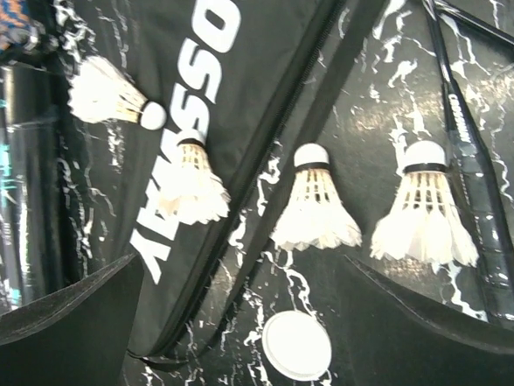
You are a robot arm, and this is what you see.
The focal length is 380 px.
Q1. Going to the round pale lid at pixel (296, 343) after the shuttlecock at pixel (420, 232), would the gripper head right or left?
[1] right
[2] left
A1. 2

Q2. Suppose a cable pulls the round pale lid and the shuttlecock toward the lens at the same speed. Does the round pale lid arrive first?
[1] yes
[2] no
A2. 2

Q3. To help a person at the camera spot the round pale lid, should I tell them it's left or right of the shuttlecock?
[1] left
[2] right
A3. 1

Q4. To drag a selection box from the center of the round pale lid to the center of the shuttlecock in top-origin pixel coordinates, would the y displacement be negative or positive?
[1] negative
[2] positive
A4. 1

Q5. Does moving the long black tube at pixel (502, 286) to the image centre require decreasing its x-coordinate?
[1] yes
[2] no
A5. 1

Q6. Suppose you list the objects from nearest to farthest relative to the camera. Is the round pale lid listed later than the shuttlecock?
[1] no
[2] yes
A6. 2

